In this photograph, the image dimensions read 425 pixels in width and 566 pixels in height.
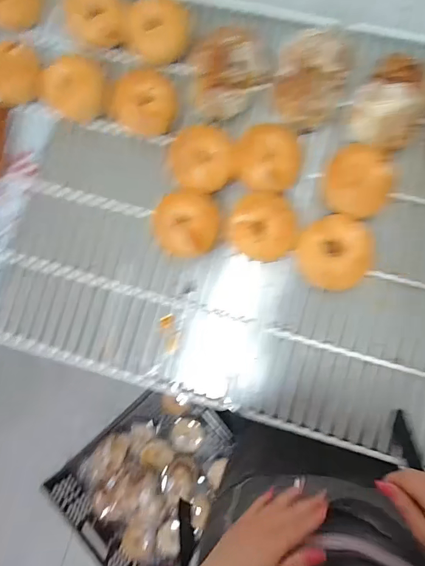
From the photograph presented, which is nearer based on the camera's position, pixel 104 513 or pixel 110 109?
pixel 110 109

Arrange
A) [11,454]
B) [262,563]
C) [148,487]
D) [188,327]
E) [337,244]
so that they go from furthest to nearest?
[11,454] > [148,487] > [188,327] > [337,244] > [262,563]

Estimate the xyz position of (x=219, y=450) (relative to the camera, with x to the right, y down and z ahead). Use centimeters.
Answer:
(2.7, 52.6, 123.0)

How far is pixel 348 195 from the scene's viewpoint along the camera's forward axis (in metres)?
0.515

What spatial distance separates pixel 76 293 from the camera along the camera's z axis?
606 mm

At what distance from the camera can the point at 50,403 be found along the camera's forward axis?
1437 mm

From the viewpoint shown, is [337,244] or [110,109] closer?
[337,244]

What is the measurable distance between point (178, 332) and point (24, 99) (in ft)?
1.459

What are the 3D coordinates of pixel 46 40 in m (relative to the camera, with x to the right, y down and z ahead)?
(-0.261, -0.385, 0.639)

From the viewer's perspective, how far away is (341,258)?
51.5 centimetres

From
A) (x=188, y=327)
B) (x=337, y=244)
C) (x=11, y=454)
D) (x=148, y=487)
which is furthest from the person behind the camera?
(x=11, y=454)

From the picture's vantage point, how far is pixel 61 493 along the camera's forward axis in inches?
48.12

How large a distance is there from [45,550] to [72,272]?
1.240 m

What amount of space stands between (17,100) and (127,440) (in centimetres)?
100.3

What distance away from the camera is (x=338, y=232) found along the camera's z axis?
1.707 feet

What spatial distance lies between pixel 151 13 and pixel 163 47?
45 mm

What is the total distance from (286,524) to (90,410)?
1.178m

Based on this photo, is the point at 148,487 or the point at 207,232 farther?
the point at 148,487

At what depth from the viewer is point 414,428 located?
0.502 m

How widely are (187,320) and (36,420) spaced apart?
111.0cm

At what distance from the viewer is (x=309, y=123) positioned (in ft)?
1.758

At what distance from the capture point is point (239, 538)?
39.0 centimetres

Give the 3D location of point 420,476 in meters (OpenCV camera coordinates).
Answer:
(0.208, 0.193, 0.373)
